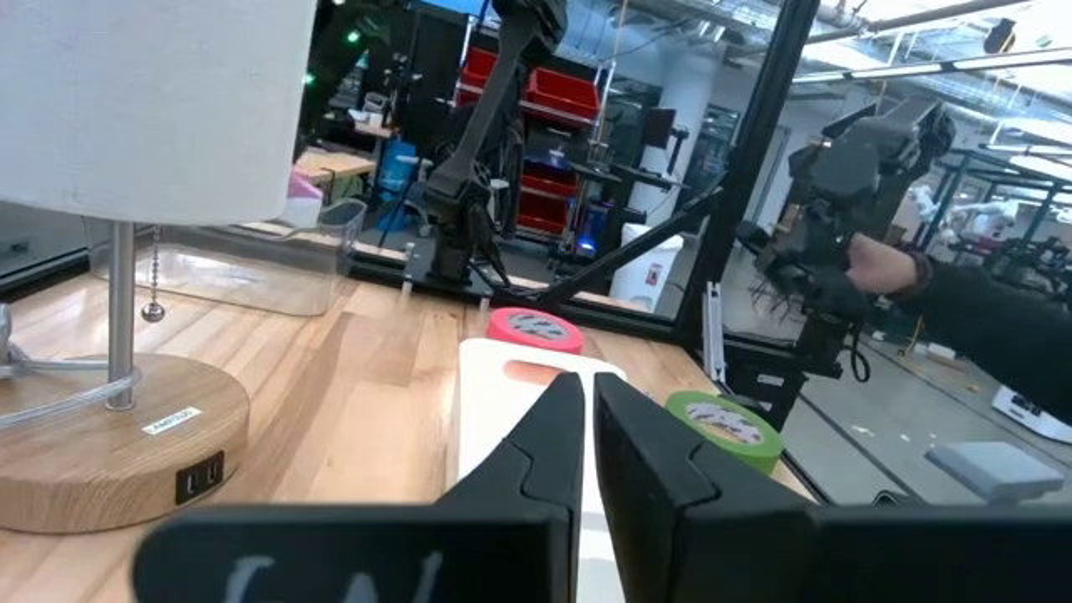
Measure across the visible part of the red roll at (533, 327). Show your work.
True size ≈ 11.2 cm
Opposite edges: (491, 320), (582, 337)
Size in the image = √((582 − 491)² + (337 − 320)²) = 93 px
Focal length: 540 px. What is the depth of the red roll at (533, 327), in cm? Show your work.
Distance from the camera = focal length × true size / size in the image = 540 × 11.2 / 93 = 65.0 cm
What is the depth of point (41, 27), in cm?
19.5
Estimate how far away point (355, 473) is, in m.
0.378
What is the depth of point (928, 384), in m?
4.178
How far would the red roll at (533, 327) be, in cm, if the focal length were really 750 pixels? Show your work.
Distance from the camera = focal length × true size / size in the image = 750 × 11.2 / 93 = 90.3 cm
